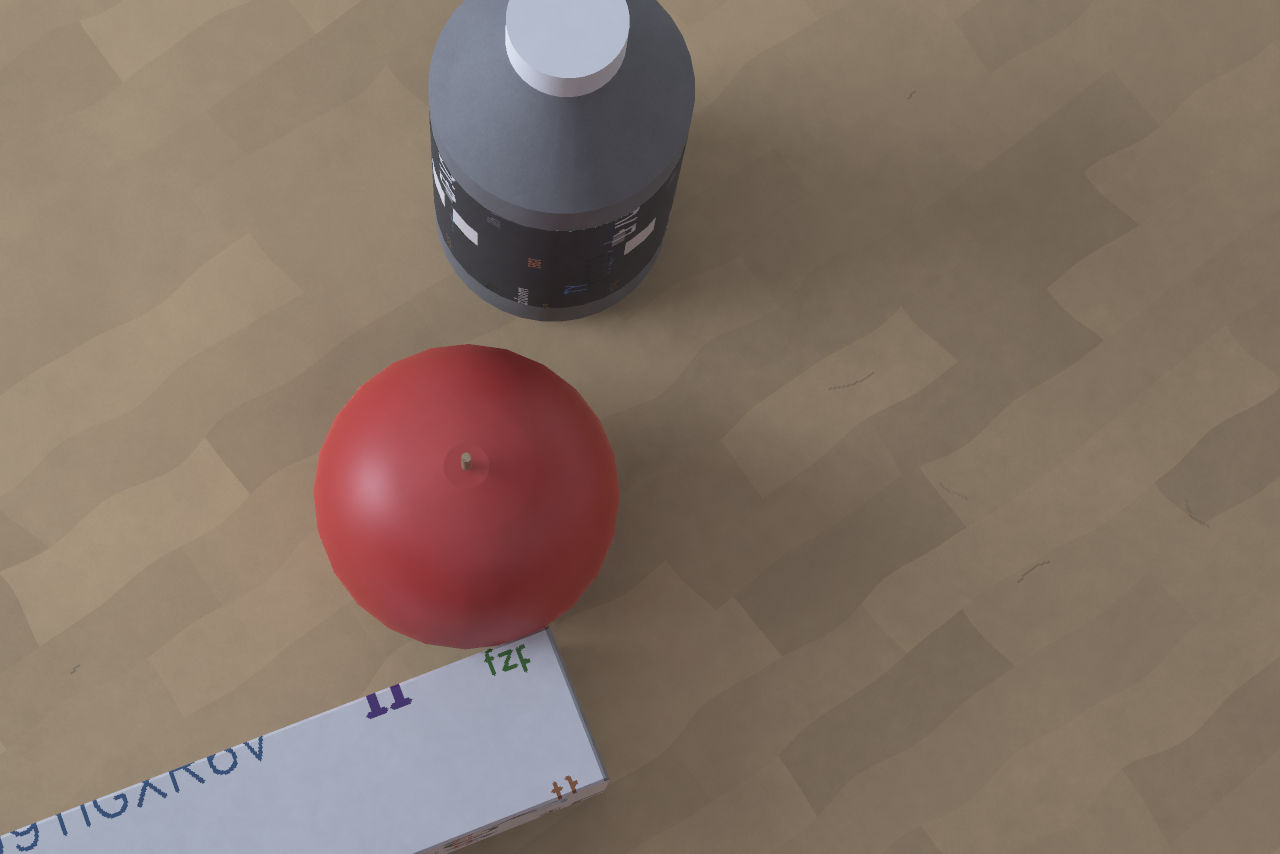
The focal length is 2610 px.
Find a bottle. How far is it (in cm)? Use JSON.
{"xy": [557, 148], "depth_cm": 65.5}
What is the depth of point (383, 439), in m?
0.685
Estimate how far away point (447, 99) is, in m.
0.667
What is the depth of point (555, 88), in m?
0.636
